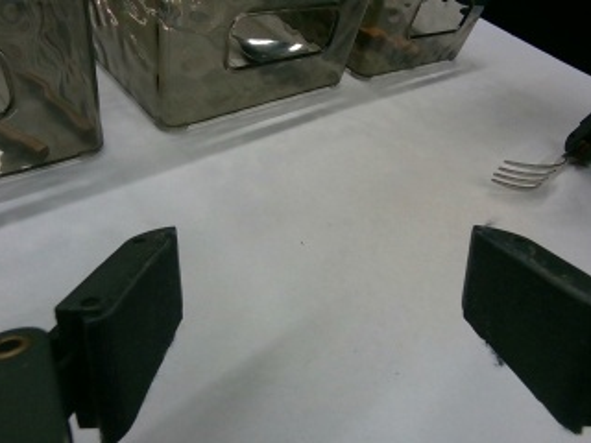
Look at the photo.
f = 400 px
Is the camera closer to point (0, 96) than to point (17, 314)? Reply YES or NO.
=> NO.
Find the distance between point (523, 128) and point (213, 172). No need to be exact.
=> 27 cm.
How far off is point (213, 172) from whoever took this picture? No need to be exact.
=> 21 cm.
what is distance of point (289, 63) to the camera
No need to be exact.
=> 25 cm.
